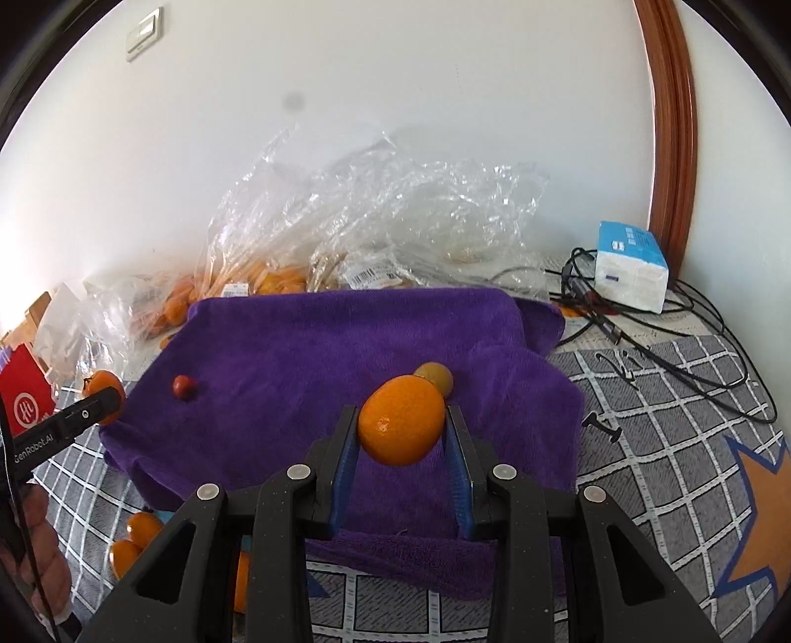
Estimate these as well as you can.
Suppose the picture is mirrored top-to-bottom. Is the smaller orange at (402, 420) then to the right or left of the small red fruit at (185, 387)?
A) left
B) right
B
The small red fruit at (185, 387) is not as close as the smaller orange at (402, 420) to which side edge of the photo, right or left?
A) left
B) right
B
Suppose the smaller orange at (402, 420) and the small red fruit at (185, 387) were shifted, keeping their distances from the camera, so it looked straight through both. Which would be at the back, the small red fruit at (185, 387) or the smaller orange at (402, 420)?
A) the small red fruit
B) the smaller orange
A
